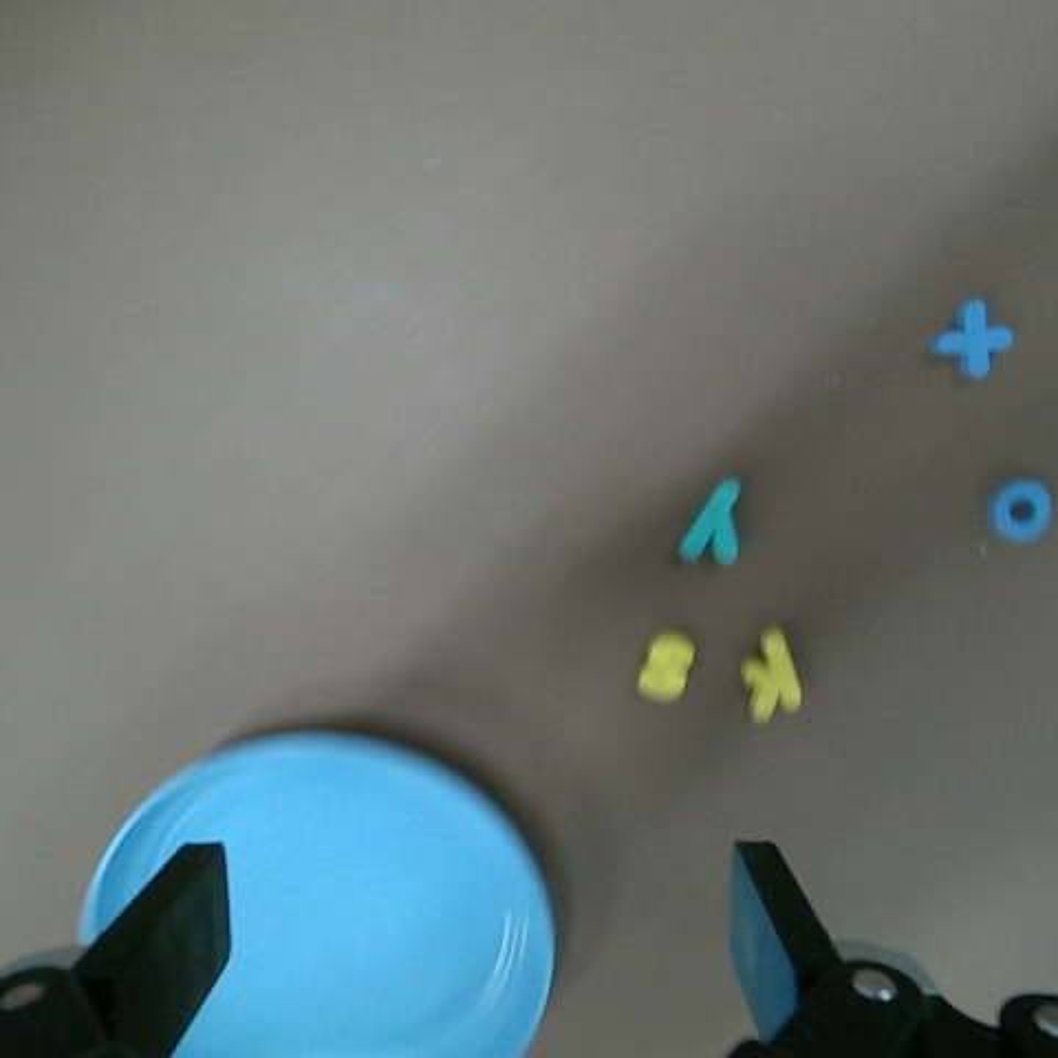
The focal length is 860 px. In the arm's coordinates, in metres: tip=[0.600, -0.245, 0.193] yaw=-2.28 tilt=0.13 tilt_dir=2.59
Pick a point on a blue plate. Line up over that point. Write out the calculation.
Blue plate: at (389, 898)
Going straight down, the gripper lands at: (501, 586)
Gap right in the picture: about -0.053 m
Gap up in the picture: about -0.138 m
Picture right, in the arm's axes = (cos(yaw), sin(yaw)) = (cos(-2.28), sin(-2.28)) = (-0.651, -0.759)
Picture up, in the arm's axes = (-sin(yaw), cos(yaw)) = (0.759, -0.651)
Move = gap right * picture right + gap up * picture up = -0.053 * (-0.651, -0.759) + (-0.138) * (0.759, -0.651) = (-0.070, 0.130) m
Target = tip + move = (0.600, -0.245) + (-0.070, 0.130) = (0.530, -0.115) m
Distance to move = sqrt((-0.070)^2 + 0.130^2) = 0.148 m
Lined up to begin with (within 0.02 m)? 0.148 >= 0.02, so no
